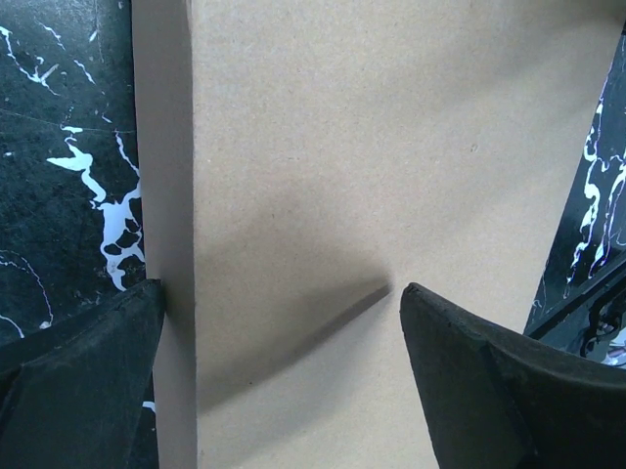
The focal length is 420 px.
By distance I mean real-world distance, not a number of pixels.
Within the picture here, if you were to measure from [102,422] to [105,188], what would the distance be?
0.278 ft

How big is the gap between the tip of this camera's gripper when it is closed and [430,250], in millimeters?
61

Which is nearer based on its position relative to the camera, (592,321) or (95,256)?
(95,256)

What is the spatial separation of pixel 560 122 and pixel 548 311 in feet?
0.872

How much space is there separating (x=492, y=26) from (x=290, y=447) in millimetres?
165

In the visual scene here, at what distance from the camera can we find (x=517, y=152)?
0.176m

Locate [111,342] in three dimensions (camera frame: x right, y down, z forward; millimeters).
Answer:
(-50, 27, 101)

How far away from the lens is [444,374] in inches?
4.32

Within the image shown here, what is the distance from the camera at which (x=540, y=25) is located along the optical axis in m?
0.155

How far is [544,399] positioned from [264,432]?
0.107 meters

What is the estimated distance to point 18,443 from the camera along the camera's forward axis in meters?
0.066

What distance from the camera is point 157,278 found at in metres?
0.144

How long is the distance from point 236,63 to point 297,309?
0.077 m

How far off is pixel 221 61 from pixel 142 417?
0.170 metres

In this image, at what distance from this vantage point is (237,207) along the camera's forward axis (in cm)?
11.3

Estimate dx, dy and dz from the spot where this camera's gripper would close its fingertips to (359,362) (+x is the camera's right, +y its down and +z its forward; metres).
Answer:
(0.029, 0.031, 0.018)

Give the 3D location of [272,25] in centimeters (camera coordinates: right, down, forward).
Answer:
(-1.0, -5.0, 10.0)

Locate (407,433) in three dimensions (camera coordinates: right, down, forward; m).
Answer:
(0.046, 0.097, 0.207)

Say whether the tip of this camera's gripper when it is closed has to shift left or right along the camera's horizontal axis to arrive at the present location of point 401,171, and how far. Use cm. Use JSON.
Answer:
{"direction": "right", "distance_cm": 4.1}

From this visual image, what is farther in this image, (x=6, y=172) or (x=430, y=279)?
(x=430, y=279)

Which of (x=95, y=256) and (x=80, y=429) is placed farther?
(x=95, y=256)

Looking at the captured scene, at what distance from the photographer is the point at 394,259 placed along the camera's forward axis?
0.156 metres

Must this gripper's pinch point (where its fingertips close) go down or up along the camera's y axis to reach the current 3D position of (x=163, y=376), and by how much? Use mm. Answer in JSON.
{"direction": "down", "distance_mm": 35}

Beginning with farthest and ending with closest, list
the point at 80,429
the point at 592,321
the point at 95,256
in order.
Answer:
the point at 592,321 > the point at 95,256 > the point at 80,429

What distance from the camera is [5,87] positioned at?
0.123m

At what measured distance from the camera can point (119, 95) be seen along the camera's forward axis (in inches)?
5.56

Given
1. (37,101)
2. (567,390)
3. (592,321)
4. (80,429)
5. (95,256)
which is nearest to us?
(567,390)
